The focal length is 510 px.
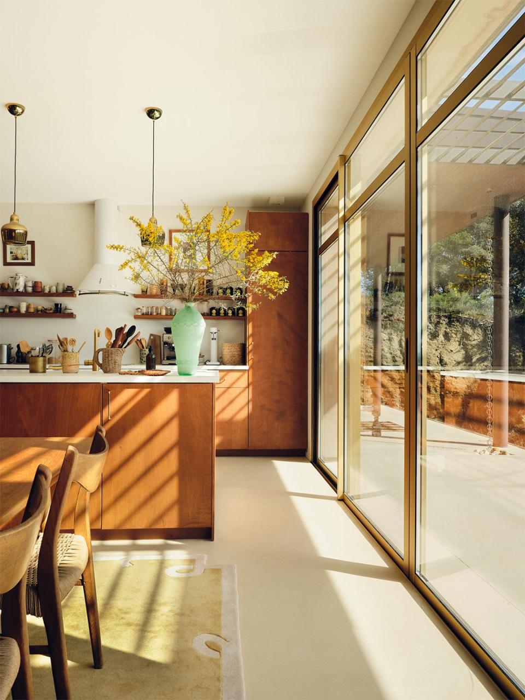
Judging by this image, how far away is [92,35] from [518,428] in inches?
115

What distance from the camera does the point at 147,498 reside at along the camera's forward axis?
3068 mm

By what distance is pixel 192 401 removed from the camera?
3117 mm

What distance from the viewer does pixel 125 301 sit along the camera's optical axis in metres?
6.15

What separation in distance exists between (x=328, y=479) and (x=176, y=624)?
8.77 feet

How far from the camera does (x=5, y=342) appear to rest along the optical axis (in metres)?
5.97

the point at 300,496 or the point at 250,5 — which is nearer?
the point at 250,5

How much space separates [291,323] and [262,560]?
324cm

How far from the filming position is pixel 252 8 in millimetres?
2604

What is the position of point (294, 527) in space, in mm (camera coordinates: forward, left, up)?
(3354, -212, -1178)

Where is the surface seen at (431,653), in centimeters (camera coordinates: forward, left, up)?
(194, -65, -117)

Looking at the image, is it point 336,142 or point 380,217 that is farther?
point 336,142

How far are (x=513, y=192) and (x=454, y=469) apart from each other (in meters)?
1.11

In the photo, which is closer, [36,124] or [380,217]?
[380,217]

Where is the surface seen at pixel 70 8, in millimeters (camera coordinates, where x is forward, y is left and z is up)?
(2592, 986, 1752)

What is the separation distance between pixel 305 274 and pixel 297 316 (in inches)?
19.2

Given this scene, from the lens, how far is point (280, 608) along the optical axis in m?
2.29

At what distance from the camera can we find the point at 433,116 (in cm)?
231

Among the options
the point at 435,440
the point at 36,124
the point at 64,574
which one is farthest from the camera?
the point at 36,124

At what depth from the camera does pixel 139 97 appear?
352cm

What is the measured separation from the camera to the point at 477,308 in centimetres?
195

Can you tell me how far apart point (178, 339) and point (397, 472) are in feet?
5.15

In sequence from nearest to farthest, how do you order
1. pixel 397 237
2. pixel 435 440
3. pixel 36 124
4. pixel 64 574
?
pixel 64 574, pixel 435 440, pixel 397 237, pixel 36 124
